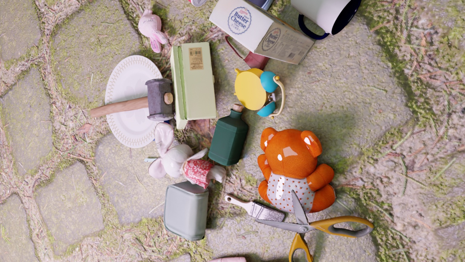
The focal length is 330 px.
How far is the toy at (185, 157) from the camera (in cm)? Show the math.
Endpoints: (152, 161), (225, 176)
Physical span ≈ 17.5 cm
Span in pixels = √((225 − 152)² + (176 − 161)²) = 75 px
Distance = focal length × physical span / span in pixels = 330 × 17.5 / 75 = 77.0 cm
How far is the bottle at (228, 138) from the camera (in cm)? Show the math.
Endpoints: (238, 104), (221, 165)
Physical span ≈ 13.9 cm
Span in pixels = √((238 − 221)² + (165 − 104)²) = 63 px
Distance = focal length × physical span / span in pixels = 330 × 13.9 / 63 = 72.8 cm
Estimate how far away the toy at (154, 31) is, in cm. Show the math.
Endpoints: (144, 10), (167, 43)
Physical span ≈ 9.9 cm
Span in pixels = √((167 − 144)² + (43 − 10)²) = 40 px
Distance = focal length × physical span / span in pixels = 330 × 9.9 / 40 = 81.7 cm
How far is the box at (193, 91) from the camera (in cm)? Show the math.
Endpoints: (189, 43), (196, 120)
Physical span ≈ 17.6 cm
Span in pixels = √((196 − 189)² + (120 − 43)²) = 77 px
Distance = focal length × physical span / span in pixels = 330 × 17.6 / 77 = 75.4 cm
